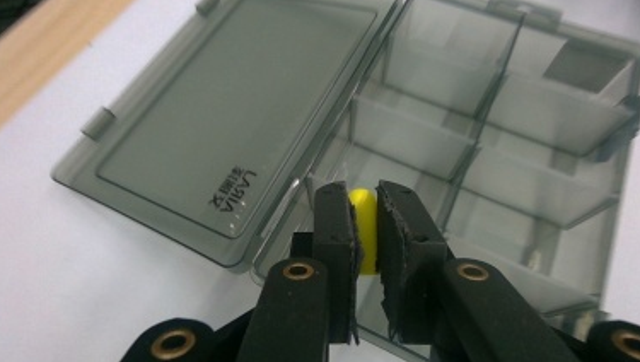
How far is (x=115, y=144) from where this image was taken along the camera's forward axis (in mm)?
228

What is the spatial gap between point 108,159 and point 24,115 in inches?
3.03

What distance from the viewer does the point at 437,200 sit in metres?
0.20

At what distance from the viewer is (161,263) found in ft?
0.65

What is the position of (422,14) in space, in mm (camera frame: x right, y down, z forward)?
(66, -106, 237)

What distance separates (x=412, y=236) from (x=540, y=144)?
181 millimetres

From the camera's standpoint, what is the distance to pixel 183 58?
256mm

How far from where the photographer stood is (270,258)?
0.527ft

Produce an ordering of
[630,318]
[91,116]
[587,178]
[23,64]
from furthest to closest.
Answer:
[23,64] → [91,116] → [587,178] → [630,318]

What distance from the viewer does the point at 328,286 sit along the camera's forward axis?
2.77 inches

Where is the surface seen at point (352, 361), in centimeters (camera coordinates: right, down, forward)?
(1.5, 8.5, 17.1)

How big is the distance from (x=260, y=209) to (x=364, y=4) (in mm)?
167

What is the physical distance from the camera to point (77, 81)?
0.845 feet

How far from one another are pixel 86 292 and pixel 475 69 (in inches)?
9.28

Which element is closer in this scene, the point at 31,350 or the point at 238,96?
the point at 31,350

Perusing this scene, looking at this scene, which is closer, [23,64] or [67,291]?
[67,291]

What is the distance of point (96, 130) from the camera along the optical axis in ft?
0.75

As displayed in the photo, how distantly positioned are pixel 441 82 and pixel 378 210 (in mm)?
146

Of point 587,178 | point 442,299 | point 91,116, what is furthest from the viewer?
point 91,116

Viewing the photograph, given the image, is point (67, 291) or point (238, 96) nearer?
point (67, 291)

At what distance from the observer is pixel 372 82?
23.9 centimetres

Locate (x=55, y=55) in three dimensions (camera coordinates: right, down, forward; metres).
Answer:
(-0.202, -0.096, 0.289)

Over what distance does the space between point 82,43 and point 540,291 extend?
1.090 feet
